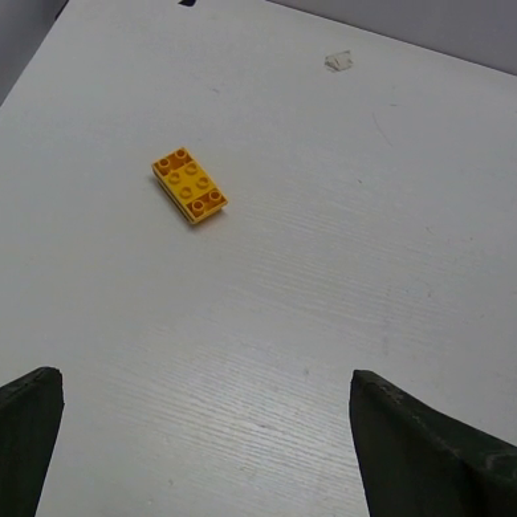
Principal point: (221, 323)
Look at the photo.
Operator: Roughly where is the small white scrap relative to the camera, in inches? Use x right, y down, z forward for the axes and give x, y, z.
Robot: (4.4, -9.9, 19.4)
